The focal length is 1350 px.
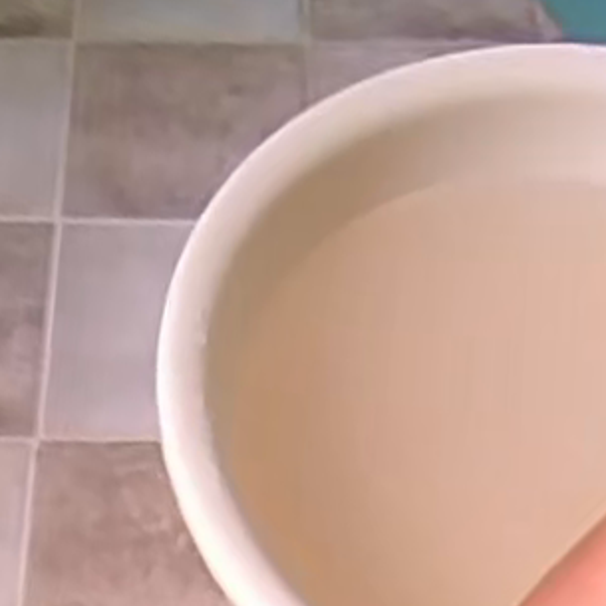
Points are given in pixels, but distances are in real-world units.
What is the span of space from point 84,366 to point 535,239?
260 millimetres

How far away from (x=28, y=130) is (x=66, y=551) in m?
0.295

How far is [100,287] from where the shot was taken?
750 millimetres

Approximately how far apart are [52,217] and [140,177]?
0.209 feet

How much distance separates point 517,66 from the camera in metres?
0.697

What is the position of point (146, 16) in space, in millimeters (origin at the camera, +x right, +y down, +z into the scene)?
(-102, -184, 884)

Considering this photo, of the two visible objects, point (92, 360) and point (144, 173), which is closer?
point (92, 360)

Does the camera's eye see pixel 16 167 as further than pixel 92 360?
Yes

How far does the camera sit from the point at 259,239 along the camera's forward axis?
712mm

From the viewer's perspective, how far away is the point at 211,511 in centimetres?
53.0

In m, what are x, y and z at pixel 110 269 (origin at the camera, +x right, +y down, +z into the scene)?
(-0.109, -0.019, 0.761)

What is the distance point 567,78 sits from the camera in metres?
0.698

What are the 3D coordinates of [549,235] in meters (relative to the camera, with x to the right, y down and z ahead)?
(0.135, -0.036, 0.770)

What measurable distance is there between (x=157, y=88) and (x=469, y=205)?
0.765 feet

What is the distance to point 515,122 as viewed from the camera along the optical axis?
2.298ft

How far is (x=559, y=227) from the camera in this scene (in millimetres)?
764

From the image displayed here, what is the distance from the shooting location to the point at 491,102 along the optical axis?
0.696m

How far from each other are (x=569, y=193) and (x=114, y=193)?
10.37 inches

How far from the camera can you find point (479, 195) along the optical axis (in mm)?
731

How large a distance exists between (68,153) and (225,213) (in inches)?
9.07
